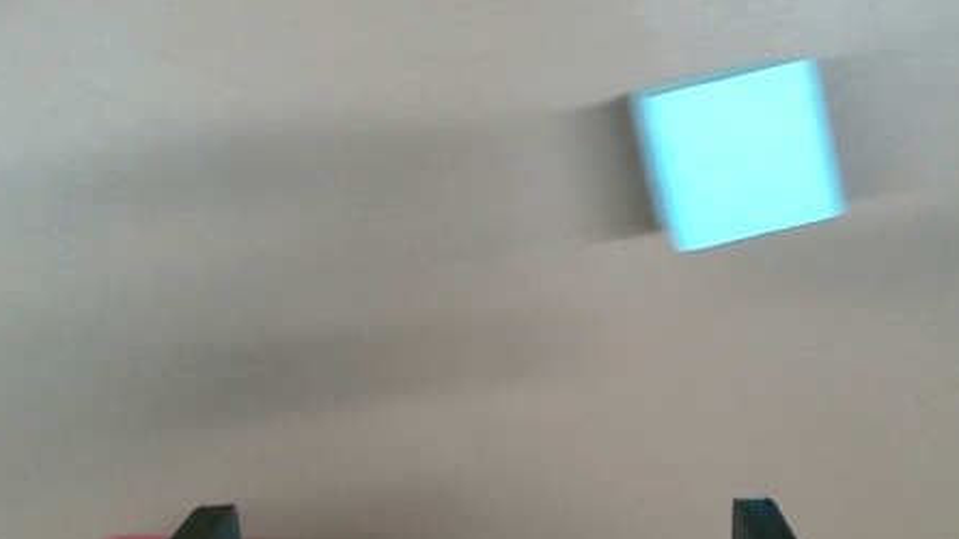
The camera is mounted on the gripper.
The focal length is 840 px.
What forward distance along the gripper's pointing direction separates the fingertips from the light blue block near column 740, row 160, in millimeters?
Roughly 145 mm
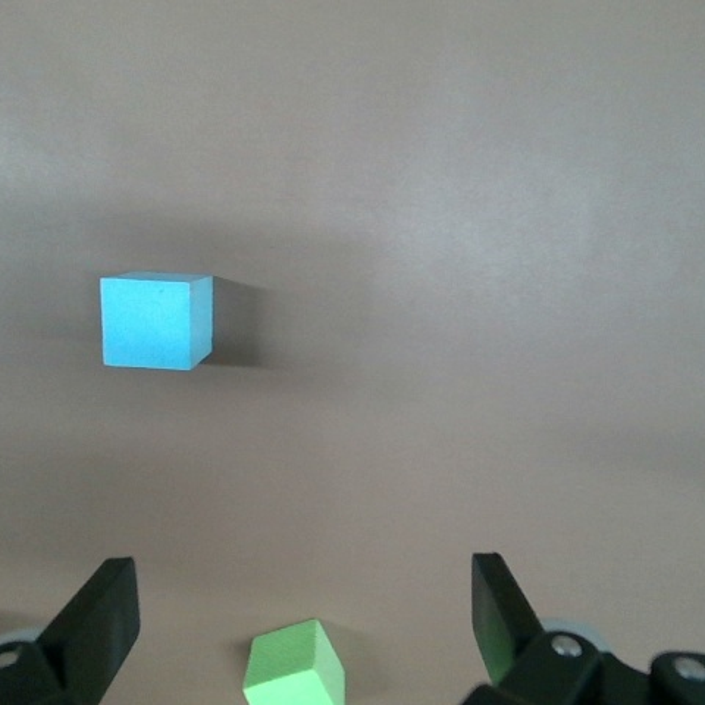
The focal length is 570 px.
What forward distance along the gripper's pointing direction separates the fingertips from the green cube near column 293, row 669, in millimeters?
Roughly 244 mm
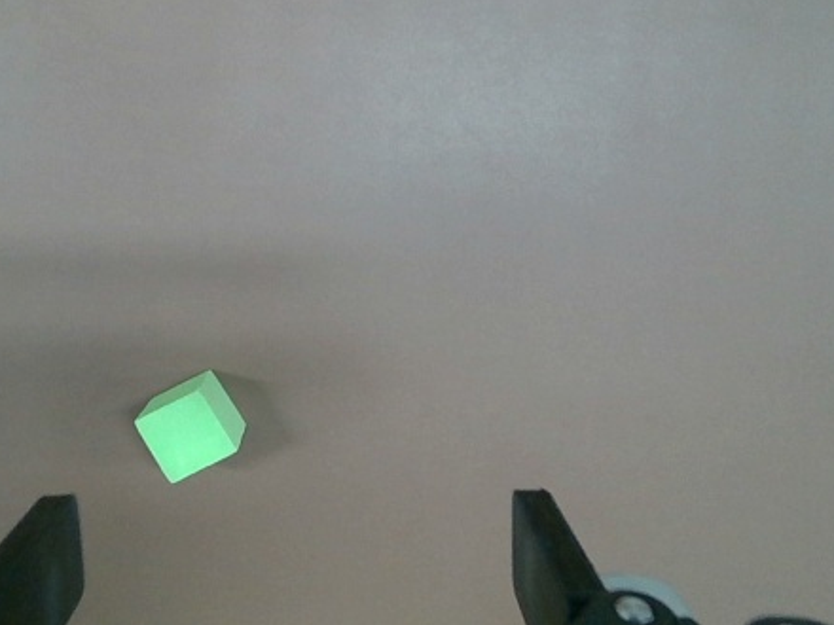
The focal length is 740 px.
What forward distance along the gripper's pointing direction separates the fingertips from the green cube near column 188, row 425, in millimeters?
Roughly 397 mm
